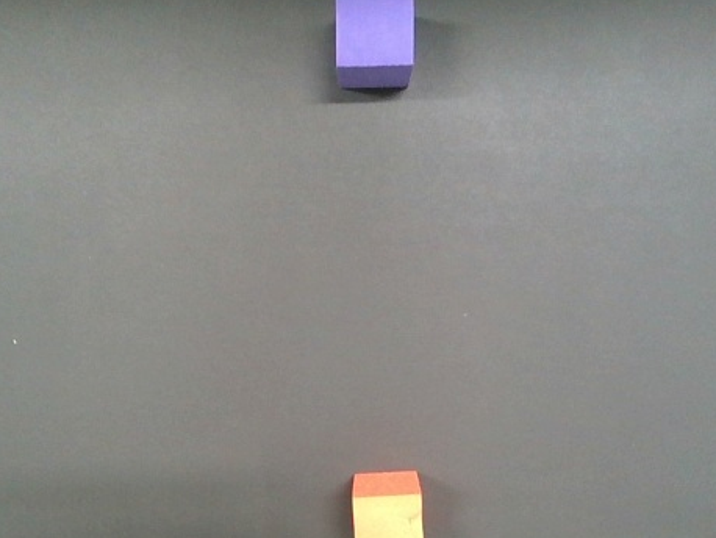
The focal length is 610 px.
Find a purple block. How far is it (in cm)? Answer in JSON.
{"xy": [375, 16], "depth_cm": 47.7}
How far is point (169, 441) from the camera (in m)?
0.595
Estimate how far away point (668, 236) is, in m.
0.543
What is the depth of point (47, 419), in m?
0.598
